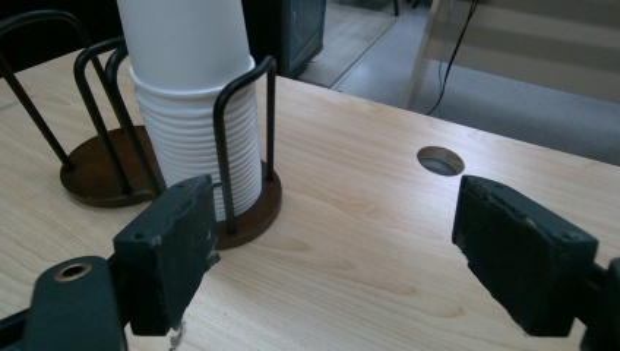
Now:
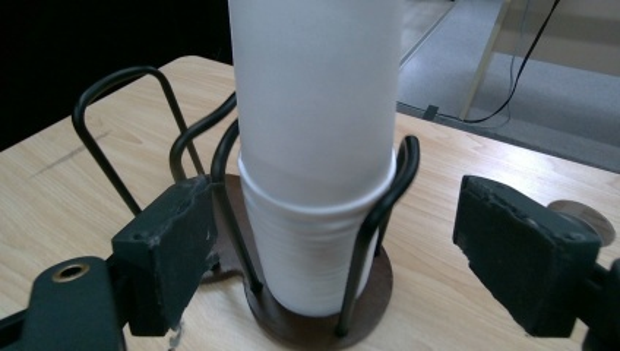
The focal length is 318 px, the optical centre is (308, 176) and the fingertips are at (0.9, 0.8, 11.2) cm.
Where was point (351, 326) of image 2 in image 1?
[240, 227]
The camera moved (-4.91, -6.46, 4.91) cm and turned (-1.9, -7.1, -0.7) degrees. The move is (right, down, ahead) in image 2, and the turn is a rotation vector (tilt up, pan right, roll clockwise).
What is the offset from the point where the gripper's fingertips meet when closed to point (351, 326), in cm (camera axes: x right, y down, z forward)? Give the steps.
Same point in image 1: (240, 227)
Lens distortion: small
Without the rotation = (240, 227) rotated by (1.9, 7.1, 0.7) degrees = (280, 215)
Disparity in y = 215 - 326 = -111 px
Pixels from centre = 215 - 176 = 39 px
Depth = (focal length * move down - pixels from centre * move ahead) / disparity = (318 * (-6.46) - 39 * 4.91) / (-111) = (-2054.28 - 191.49) / (-111) = -2245.77 / (-111) = 20.2 cm
Right of the camera = (x - centre x) * depth / focal length = (351 - 308) * 20.2 / 318 = 2.7 cm
Down from the camera = (y - centre y) * depth / focal length = (326 - 176) * 20.2 / 318 = 9.5 cm
Offset = (right, down, depth) - fingertips = (2.7, 9.5, 20.2) - (0.9, 0.8, 11.2) = (1.8, 8.7, 9.0) cm
Between the fingers? no
